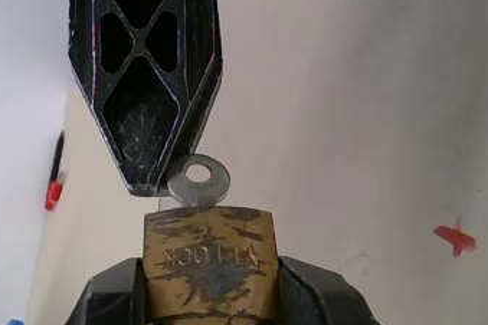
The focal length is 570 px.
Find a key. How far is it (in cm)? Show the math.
Pixel: (202, 183)
Edge pixels: (167, 180), (229, 180)
Span in the image = 229 − 167 = 62 px
Real span ≈ 1.2 cm
Depth = focal length × real span / span in the image = 570 × 1.2 / 62 = 11.0 cm
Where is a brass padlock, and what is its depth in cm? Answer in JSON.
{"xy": [209, 276], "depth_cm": 9.1}
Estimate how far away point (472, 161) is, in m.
0.163
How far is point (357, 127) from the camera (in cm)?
21.9
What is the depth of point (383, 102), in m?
0.209
